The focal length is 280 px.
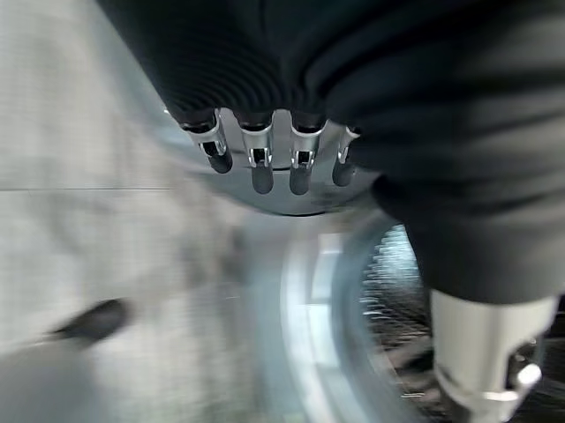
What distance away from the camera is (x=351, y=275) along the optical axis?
404mm

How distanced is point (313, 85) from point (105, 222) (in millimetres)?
585

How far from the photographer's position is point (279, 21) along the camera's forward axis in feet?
0.185

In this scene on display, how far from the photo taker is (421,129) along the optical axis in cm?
6.0

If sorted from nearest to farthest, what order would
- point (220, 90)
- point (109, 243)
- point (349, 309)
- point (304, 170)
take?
point (220, 90), point (304, 170), point (349, 309), point (109, 243)

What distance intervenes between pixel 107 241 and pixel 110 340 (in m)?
0.182

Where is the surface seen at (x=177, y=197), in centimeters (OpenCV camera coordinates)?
(-24.1, -6.5, 60.0)

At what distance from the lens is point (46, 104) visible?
525mm

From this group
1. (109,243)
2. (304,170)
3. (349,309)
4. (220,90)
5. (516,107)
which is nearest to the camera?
(516,107)

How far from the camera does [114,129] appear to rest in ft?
1.877

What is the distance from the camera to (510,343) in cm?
7.2

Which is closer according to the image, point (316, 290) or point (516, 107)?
point (516, 107)

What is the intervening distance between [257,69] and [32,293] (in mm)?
594

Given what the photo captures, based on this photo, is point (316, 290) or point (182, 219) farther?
point (182, 219)

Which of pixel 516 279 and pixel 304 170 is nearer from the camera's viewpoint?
pixel 516 279

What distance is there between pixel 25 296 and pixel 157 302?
203 mm

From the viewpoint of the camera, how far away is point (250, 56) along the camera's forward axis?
0.068 m

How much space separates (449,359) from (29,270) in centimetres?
61.9

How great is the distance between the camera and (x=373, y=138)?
0.070 meters

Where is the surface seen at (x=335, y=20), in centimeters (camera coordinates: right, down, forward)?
(0.9, -3.9, 5.2)

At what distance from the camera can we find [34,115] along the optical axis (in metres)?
0.514

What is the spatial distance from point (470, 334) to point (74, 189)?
642 millimetres

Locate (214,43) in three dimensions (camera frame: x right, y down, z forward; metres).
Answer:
(-0.018, -0.044, 0.065)
